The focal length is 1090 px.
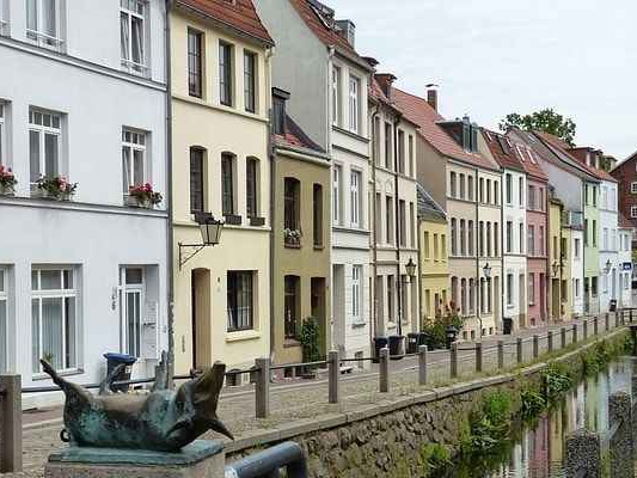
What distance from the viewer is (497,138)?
5418 cm

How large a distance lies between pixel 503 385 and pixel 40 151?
38.9 ft

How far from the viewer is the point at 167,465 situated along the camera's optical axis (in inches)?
113

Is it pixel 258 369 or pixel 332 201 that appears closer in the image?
pixel 258 369

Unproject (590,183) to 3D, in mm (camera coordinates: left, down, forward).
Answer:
(-16567, -3379, 66116)

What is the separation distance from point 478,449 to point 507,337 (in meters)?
25.6

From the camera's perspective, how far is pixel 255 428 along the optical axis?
13.0 m

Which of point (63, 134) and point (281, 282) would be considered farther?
point (281, 282)

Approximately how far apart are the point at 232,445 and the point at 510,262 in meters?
42.5

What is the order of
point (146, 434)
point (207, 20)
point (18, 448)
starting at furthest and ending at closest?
1. point (207, 20)
2. point (18, 448)
3. point (146, 434)

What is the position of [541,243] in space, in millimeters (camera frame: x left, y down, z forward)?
(-12002, 224, 58400)

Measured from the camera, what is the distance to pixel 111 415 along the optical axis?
118 inches

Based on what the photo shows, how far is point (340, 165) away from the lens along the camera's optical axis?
99.8 feet

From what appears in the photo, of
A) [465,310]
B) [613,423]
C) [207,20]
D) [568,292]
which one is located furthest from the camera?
[568,292]

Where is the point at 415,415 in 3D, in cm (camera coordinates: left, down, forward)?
(-167, 304, 1878)

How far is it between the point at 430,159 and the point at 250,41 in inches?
796

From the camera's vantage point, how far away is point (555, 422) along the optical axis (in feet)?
81.3

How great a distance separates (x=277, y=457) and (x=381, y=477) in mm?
14170

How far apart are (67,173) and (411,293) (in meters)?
21.8

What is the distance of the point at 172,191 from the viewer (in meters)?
21.3

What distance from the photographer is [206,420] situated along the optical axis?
2903 millimetres

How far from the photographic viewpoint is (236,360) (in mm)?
23798

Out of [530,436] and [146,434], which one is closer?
[146,434]
